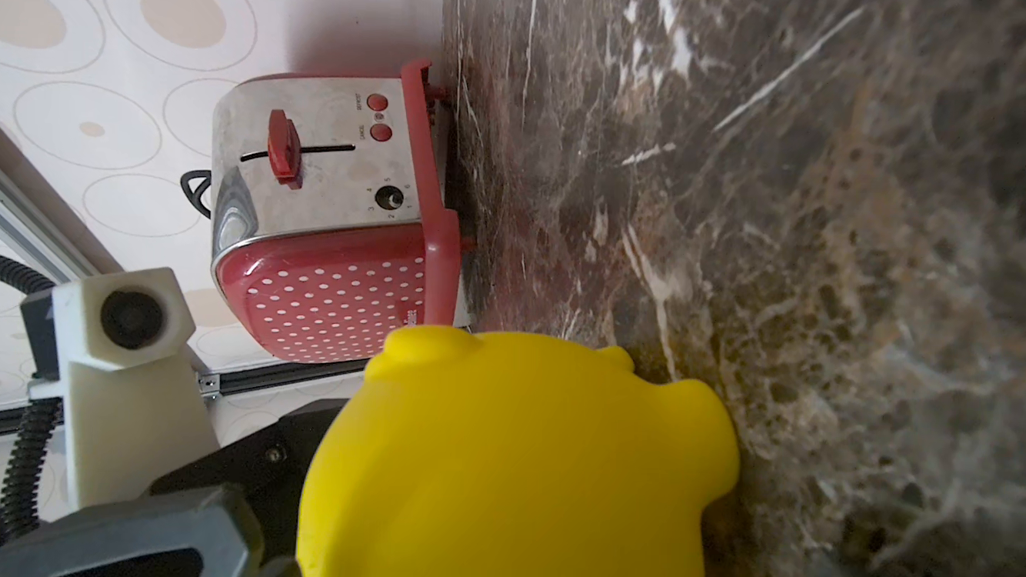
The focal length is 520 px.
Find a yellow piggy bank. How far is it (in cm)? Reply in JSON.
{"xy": [465, 548], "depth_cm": 10.1}
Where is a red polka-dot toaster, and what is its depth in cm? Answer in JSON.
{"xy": [338, 254], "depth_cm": 37.4}
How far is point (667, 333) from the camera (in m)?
0.148
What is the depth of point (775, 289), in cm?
10.5
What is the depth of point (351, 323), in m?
0.462
